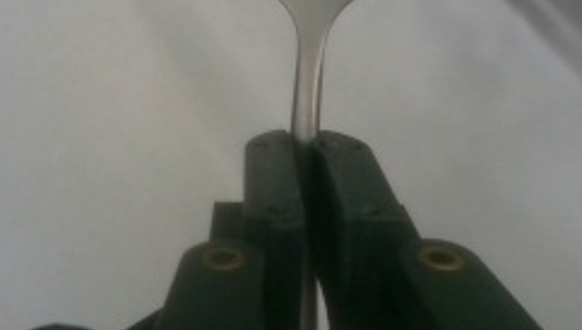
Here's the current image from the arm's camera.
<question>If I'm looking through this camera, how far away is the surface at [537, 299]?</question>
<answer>The surface at [537, 299] has a depth from the camera of 0.170 m.</answer>
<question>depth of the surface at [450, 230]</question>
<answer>The distance from the camera to the surface at [450, 230] is 0.174 m.</answer>
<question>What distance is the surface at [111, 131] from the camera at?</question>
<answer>Seen from the camera, the surface at [111, 131] lies at a depth of 0.181 m.</answer>
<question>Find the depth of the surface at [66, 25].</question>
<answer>Measured from the camera, the surface at [66, 25] is 0.189 m away.</answer>
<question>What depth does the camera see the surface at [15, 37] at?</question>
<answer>Looking through the camera, the surface at [15, 37] is about 0.188 m away.</answer>
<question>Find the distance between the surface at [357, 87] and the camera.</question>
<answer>The distance from the camera to the surface at [357, 87] is 0.184 m.</answer>
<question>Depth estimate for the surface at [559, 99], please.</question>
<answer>The scene depth at the surface at [559, 99] is 0.183 m.</answer>
